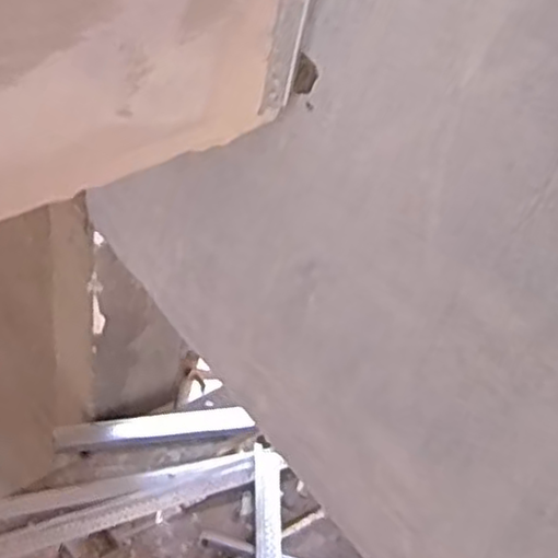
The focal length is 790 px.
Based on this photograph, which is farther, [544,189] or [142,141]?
[142,141]

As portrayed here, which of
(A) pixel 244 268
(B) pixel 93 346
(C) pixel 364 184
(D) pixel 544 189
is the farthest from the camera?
(B) pixel 93 346

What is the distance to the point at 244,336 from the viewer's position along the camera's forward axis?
30.17 inches

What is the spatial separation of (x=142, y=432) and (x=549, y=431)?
0.94 m

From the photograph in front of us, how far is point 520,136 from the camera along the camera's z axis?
45.2 centimetres

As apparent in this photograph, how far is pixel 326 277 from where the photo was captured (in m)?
0.63

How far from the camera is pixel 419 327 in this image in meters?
0.56

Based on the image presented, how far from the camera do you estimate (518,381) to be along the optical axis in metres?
0.52

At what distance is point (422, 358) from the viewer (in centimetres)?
57.2

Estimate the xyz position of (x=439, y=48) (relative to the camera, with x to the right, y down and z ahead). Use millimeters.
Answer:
(87, -128, 468)

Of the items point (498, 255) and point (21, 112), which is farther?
point (498, 255)

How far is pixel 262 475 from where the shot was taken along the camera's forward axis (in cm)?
126.8

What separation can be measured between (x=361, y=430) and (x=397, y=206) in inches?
8.44

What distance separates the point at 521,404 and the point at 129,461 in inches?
35.82

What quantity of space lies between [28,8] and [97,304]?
0.76m

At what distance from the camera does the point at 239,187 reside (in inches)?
26.27

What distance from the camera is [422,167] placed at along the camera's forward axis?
0.51 meters

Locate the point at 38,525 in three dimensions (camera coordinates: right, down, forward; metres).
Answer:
(-0.374, 0.387, 1.189)

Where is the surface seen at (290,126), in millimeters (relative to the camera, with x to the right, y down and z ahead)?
(7, -111, 594)

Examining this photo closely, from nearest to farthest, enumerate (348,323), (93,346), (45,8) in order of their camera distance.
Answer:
(45,8) → (348,323) → (93,346)

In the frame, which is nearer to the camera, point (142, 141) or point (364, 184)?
point (142, 141)

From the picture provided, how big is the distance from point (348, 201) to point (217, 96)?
12.4cm

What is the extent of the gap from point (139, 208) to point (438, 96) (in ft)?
1.48
